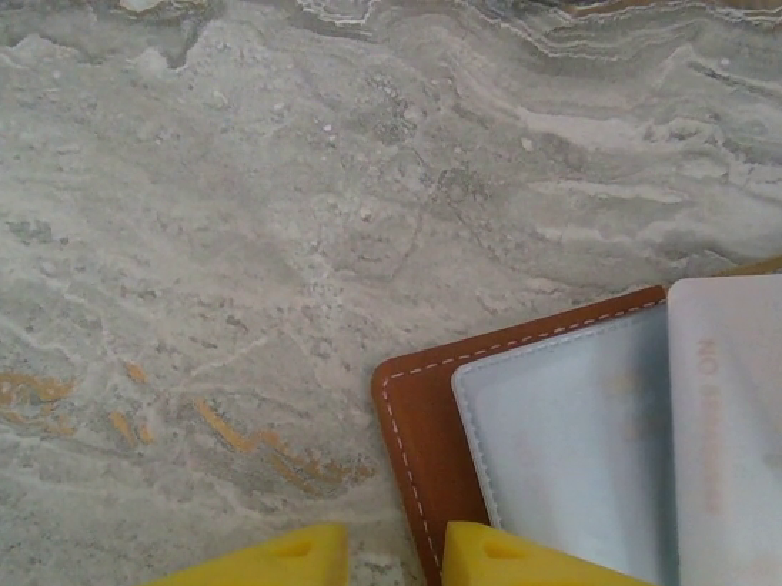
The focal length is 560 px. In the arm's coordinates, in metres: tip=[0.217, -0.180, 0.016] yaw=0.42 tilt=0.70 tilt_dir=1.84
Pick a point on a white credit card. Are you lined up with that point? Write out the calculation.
White credit card: pixel (755, 338)
Spot straight below the gripper: (394, 551)
Error right in the picture ≈ 0.053 m
Error up in the picture ≈ 0.032 m
Picture right, in the arm's axes = (cos(yaw), sin(yaw)) = (cos(0.42), sin(0.42)) = (0.913, 0.408)
Picture up, in the arm's axes = (-sin(yaw), cos(yaw)) = (-0.408, 0.913)
Move = error right · picture right + error up · picture up = 0.053 · (0.913, 0.408) + 0.032 · (-0.408, 0.913) = (0.035, 0.051) m
New position = tip + move = (0.217, -0.180) + (0.035, 0.051) = (0.252, -0.129) m
Distance to move = √(0.035² + 0.051²) = 0.062 m
Lined up (within 0.02 m)? 0.062 ≥ 0.02, so no
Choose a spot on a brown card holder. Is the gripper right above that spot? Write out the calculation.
Brown card holder: pixel (418, 417)
Spot straight below the gripper: (394, 551)
Error right in the picture ≈ 0.003 m
Error up in the picture ≈ 0.023 m
Picture right, in the arm's axes = (cos(yaw), sin(yaw)) = (cos(0.42), sin(0.42)) = (0.913, 0.408)
Picture up, in the arm's axes = (-sin(yaw), cos(yaw)) = (-0.408, 0.913)
Move = error right · picture right + error up · picture up = 0.003 · (0.913, 0.408) + 0.023 · (-0.408, 0.913) = (-0.007, 0.022) m
New position = tip + move = (0.217, -0.180) + (-0.007, 0.022) = (0.210, -0.158) m
Distance to move = √((-0.007)² + 0.022²) = 0.023 m
Lined up (within 0.02 m)? 0.023 ≥ 0.02, so no
